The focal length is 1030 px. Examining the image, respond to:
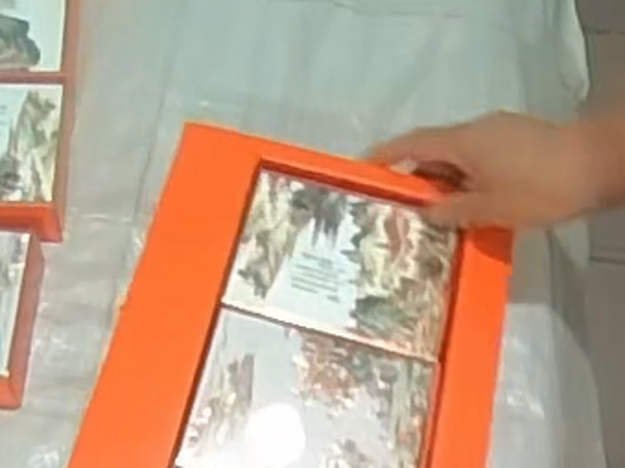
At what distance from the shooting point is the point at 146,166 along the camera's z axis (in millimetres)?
694

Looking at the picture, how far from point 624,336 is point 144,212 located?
0.949m

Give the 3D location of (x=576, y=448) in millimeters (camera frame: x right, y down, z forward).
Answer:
(150, 123, 640)

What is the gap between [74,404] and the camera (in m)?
0.615

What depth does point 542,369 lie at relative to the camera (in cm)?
65.0

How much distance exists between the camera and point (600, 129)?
1.796 feet

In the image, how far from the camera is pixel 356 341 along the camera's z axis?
60.6 centimetres

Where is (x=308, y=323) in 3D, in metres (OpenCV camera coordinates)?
(-0.003, 0.051, 0.606)

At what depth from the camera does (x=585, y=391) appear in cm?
66.0

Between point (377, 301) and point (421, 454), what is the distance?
9.2cm

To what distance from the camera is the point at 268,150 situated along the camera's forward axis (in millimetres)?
653

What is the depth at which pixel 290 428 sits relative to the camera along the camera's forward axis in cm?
57.4

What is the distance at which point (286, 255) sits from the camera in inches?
24.59

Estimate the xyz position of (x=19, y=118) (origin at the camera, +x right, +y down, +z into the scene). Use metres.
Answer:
(-0.189, -0.074, 0.643)

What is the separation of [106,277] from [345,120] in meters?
0.206
